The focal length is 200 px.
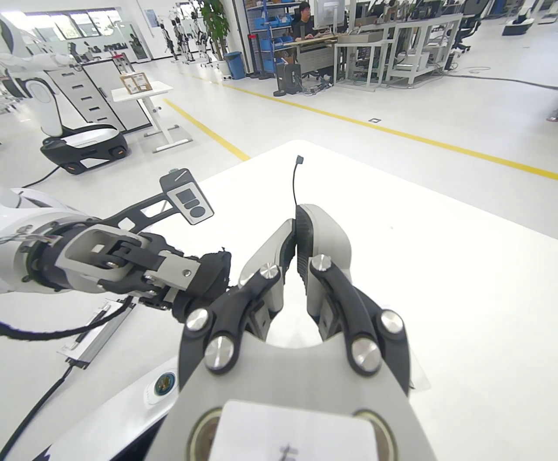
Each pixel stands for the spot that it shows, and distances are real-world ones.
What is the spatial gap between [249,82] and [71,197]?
13.655ft

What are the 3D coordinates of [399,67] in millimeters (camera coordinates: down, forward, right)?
(-2521, 3302, 1769)

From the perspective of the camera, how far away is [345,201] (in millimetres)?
500

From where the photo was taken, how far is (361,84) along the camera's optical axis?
3.615 meters

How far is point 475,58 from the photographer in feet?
12.319

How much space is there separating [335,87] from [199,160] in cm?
293.4

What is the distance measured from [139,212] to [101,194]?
2.408 meters

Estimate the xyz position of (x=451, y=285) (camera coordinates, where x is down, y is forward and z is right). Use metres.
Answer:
(0.117, 0.325, 0.260)

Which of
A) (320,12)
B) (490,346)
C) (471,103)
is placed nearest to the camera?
(490,346)

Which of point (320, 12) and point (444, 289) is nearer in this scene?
point (444, 289)

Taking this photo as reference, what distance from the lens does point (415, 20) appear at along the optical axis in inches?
114.12

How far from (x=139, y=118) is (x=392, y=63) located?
4220 millimetres

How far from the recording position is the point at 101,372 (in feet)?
2.824

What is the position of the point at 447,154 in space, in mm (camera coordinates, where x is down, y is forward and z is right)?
(-565, 1804, 1410)

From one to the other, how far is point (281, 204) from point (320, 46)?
4378 mm

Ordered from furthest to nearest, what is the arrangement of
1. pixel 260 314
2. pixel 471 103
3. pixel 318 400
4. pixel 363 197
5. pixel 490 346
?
pixel 471 103
pixel 363 197
pixel 490 346
pixel 260 314
pixel 318 400

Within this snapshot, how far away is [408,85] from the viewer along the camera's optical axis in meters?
3.245

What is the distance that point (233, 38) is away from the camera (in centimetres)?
436.4

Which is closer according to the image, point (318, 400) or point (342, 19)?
point (318, 400)

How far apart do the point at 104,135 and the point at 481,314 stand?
332.7 cm

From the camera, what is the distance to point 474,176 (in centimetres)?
156.4

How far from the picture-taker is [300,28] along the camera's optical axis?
3.625m

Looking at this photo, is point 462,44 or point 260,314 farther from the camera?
point 462,44
